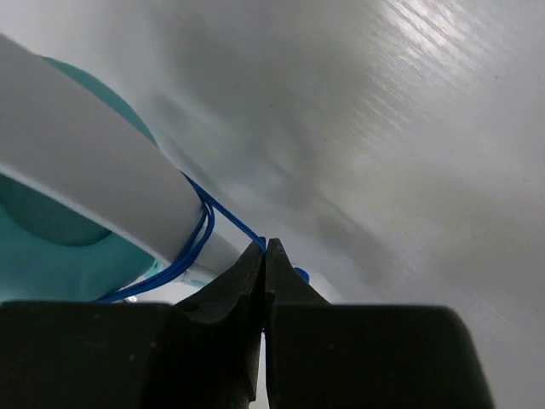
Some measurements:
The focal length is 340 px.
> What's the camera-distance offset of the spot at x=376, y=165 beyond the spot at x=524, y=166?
Approximately 3.0 cm
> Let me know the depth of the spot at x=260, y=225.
Approximately 20.4 cm
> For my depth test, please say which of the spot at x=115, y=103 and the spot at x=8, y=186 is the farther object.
The spot at x=115, y=103
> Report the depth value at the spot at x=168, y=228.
Approximately 10.8 cm
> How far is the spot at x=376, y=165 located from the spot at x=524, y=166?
Approximately 5.6 cm
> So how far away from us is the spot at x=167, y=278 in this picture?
Approximately 11.8 cm
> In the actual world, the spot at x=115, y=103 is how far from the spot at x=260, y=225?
Approximately 10.6 cm
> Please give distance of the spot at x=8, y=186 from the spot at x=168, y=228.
Approximately 5.0 cm
